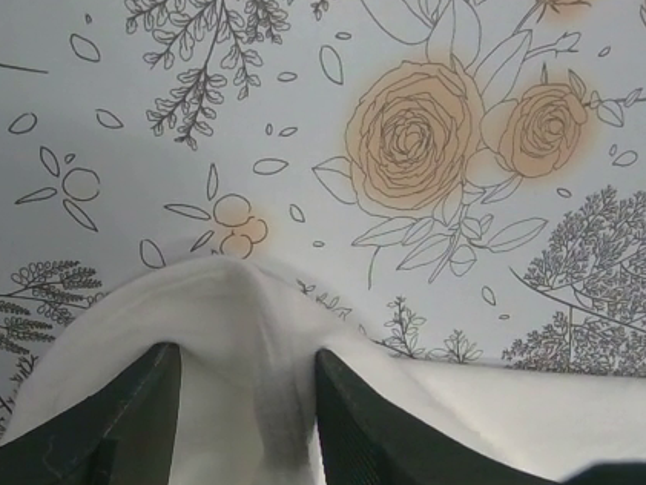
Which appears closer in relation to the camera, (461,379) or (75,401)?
(75,401)

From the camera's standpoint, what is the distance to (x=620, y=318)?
0.722 feet

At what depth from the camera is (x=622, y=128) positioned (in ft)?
0.619

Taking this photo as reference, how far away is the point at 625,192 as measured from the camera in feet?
0.653

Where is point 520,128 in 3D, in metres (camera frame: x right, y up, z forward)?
(0.053, 0.031, 0.175)

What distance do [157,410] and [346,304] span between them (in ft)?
0.247

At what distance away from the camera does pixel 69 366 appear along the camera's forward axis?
0.475ft

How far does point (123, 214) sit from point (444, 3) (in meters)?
0.092

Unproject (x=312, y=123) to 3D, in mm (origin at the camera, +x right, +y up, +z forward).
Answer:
(-3, 29, 150)

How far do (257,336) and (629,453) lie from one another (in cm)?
17.6

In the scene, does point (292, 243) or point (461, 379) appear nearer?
point (292, 243)

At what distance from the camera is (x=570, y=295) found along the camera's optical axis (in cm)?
20.6

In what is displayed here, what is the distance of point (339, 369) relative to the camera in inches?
4.90

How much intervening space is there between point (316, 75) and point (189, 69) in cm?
3.1

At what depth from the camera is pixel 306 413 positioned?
0.170 meters

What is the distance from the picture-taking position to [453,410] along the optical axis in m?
0.202

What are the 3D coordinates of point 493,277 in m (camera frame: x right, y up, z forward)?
(0.051, -0.011, 0.191)

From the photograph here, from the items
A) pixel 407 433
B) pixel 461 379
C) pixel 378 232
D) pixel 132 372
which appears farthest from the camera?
pixel 461 379

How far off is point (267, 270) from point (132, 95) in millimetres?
56

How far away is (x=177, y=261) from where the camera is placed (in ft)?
0.486

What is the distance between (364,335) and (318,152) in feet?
0.189

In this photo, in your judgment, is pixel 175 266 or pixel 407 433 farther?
pixel 175 266

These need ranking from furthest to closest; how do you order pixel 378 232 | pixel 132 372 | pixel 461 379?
pixel 461 379
pixel 378 232
pixel 132 372
